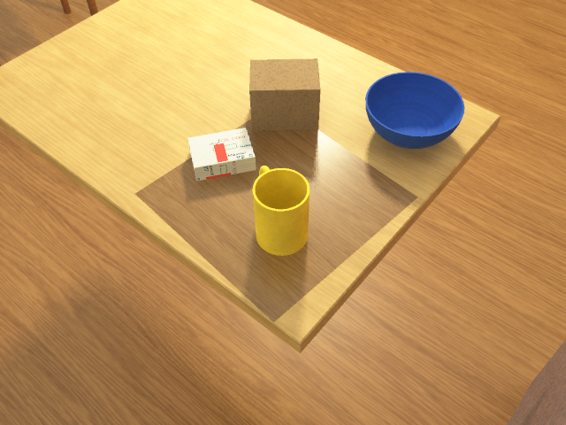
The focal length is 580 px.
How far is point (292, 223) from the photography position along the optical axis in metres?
0.751

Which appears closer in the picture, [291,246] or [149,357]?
[291,246]

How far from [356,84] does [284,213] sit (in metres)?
0.400

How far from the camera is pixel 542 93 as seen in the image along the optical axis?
2076 mm

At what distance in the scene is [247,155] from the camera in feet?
2.895

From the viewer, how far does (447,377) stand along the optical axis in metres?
1.414

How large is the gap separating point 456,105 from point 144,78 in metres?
0.545

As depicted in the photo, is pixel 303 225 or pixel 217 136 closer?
pixel 303 225

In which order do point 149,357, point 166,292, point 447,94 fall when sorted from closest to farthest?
point 447,94, point 149,357, point 166,292

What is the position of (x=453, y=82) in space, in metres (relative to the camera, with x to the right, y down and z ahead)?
(0.620, -0.472, 2.118)

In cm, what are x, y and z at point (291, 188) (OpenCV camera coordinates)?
(1.1, -3.3, 79.5)

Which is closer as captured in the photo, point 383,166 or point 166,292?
point 383,166

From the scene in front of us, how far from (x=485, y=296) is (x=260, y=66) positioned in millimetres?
967

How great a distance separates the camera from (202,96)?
1016 millimetres

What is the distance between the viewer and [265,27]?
1147 millimetres

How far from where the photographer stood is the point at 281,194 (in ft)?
2.657

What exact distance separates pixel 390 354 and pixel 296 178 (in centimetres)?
82.7

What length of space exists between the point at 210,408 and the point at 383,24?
1.671m

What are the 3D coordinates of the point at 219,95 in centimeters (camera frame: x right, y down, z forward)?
(-11.1, -20.5, 101.8)

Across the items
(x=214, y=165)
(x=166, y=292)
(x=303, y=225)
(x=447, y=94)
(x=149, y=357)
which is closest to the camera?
(x=303, y=225)

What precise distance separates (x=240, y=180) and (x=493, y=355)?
90.8cm

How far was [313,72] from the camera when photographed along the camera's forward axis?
0.921 meters

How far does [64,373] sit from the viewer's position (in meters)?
1.431
